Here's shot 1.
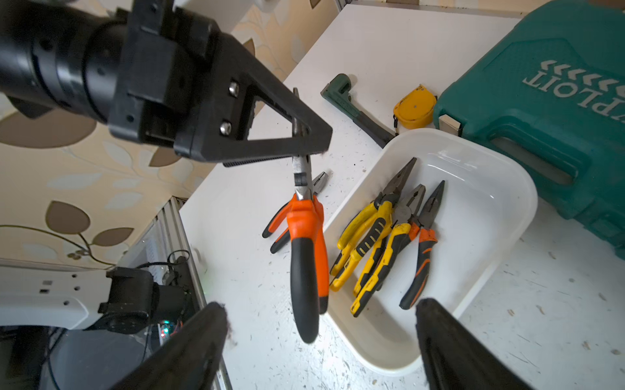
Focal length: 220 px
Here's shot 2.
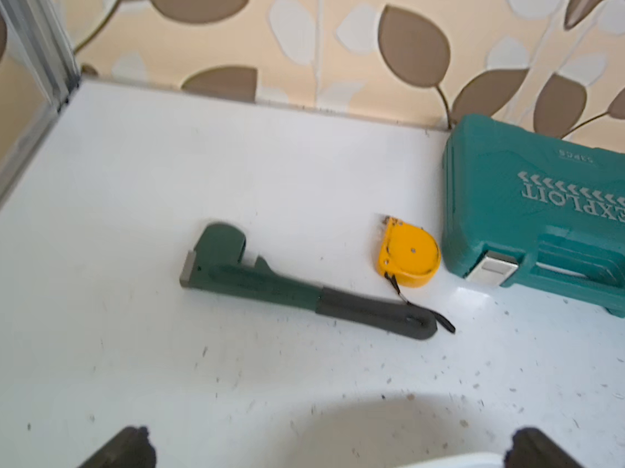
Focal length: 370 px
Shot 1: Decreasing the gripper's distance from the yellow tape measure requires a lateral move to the right.
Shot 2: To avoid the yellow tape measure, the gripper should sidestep left.
